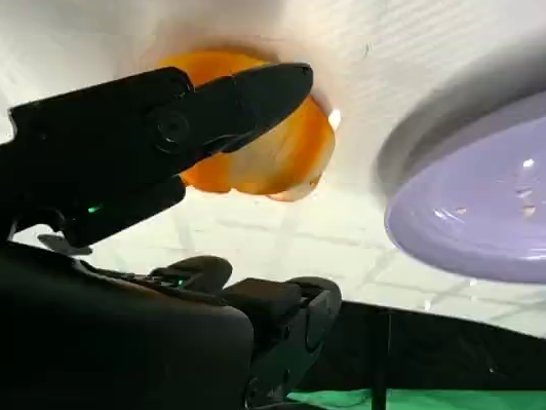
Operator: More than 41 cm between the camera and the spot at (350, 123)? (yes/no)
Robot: No
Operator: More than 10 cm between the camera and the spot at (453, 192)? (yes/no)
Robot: Yes
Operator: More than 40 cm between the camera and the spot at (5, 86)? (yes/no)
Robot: No
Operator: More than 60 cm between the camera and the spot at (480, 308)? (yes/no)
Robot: No
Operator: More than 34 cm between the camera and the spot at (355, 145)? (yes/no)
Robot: No
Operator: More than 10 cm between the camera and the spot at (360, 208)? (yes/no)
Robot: Yes
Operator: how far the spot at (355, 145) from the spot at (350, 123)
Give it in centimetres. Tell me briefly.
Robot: The real-world distance between the spot at (355, 145) and the spot at (350, 123) is approximately 1.6 cm.
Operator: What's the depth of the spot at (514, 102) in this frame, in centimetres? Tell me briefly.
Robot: In this image, the depth of the spot at (514, 102) is roughly 16.2 cm.
